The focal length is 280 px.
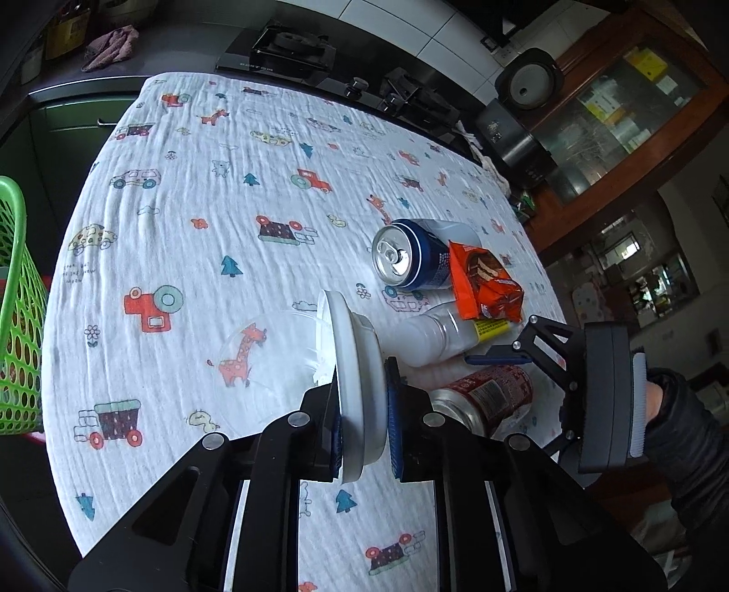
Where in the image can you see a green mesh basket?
[17,318]

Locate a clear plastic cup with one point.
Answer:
(284, 366)

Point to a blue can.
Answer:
[410,259]

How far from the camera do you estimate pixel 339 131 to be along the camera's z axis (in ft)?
1.21

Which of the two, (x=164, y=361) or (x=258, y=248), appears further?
(x=258, y=248)

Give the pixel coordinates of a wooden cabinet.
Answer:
(638, 114)

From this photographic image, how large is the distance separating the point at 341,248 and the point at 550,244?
98.2 centimetres

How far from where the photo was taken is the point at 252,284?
0.20m

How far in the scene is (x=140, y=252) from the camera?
0.16 m

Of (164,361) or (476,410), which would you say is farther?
(476,410)

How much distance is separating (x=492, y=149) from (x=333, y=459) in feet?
3.17

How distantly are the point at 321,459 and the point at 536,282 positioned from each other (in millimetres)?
557

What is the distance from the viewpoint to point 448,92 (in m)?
0.90

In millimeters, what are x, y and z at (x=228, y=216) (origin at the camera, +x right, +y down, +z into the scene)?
(-117, -66, 211)

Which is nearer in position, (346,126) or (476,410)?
(476,410)

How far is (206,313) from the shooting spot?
169 millimetres

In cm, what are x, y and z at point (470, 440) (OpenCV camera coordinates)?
(2.9, 4.1, 6.8)

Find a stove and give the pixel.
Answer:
(291,49)

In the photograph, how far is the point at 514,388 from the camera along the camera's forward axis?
0.656ft

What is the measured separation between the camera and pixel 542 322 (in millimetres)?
208

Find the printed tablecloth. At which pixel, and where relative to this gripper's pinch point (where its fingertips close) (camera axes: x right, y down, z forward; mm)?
(205, 205), offset (-138, -110, 72)

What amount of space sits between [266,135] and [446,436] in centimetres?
34.1

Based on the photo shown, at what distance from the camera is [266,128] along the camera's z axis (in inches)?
11.37
